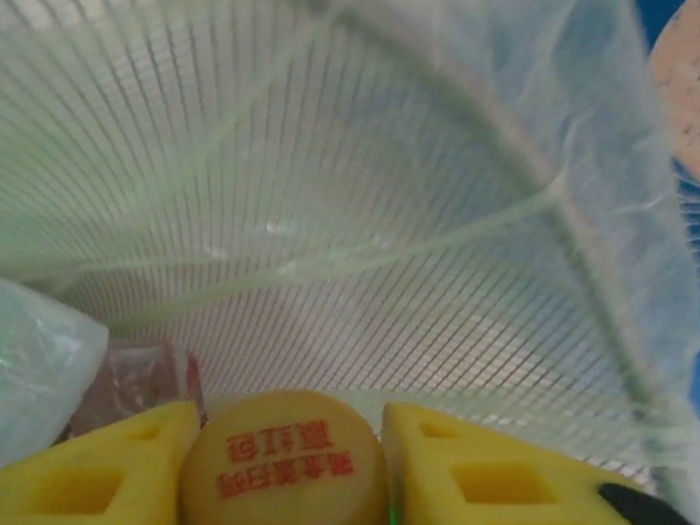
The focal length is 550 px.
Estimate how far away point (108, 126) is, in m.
0.105
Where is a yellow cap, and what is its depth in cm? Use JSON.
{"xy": [285, 482], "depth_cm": 7.1}
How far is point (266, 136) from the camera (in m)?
0.116
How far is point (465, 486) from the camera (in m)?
0.067
